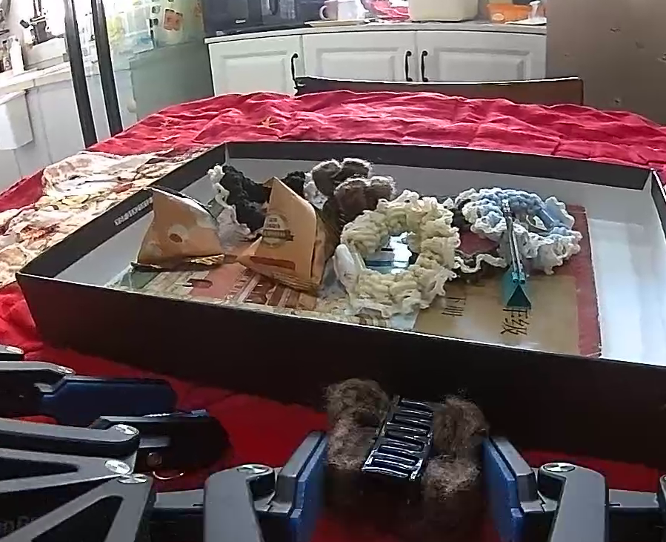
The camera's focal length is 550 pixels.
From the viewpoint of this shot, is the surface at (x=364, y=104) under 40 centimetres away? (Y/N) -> N
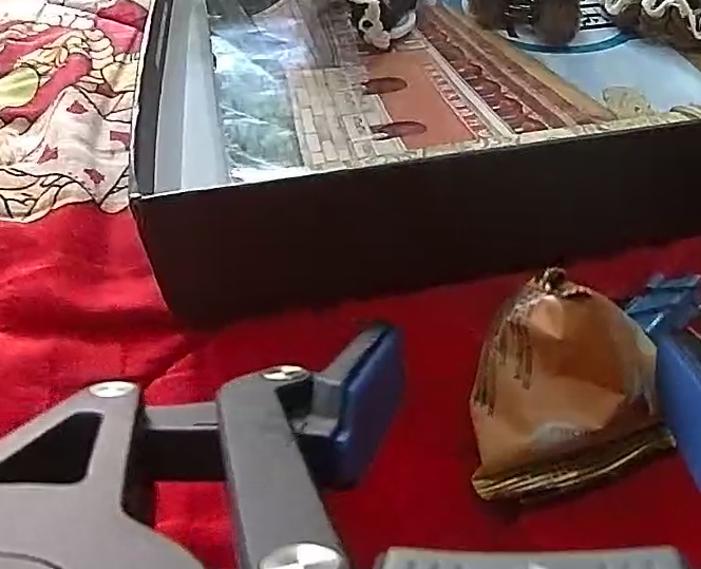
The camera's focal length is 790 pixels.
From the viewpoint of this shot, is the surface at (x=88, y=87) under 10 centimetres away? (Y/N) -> N
